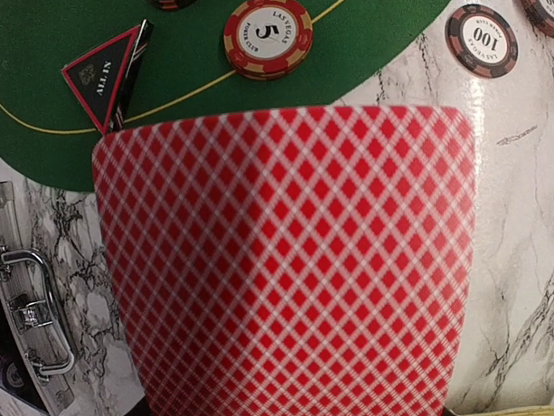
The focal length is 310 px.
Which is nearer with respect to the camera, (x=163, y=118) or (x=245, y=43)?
(x=245, y=43)

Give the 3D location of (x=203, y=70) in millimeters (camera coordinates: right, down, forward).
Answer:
(-36, -68, 137)

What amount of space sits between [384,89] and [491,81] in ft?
0.186

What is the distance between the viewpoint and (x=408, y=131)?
0.126 ft

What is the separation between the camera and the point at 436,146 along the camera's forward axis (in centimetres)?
3.8

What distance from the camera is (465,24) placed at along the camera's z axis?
4.34 inches

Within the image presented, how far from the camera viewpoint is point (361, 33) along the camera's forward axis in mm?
122

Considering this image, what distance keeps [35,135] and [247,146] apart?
20.9 centimetres

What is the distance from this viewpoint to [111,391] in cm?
19.1

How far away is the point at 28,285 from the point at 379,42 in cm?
29.1

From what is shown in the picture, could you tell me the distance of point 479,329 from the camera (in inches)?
5.27

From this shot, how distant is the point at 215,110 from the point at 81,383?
252 mm

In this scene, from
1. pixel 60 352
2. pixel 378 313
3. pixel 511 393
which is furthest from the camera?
pixel 60 352

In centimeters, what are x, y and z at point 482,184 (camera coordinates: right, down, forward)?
(9.8, -1.2, 12.4)

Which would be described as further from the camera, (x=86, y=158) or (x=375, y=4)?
(x=86, y=158)

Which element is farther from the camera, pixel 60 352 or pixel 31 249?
pixel 60 352

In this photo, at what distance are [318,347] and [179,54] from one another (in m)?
0.148

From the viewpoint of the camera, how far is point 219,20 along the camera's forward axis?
5.18 inches

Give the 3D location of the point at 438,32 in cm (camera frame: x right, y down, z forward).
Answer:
(7.7, -8.5, 11.6)

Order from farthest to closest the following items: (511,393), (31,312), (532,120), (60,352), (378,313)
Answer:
(60,352) → (31,312) → (511,393) → (532,120) → (378,313)

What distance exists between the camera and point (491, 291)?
0.426 ft

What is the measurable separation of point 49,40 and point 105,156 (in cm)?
20.2

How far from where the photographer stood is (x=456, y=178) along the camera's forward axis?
0.126ft
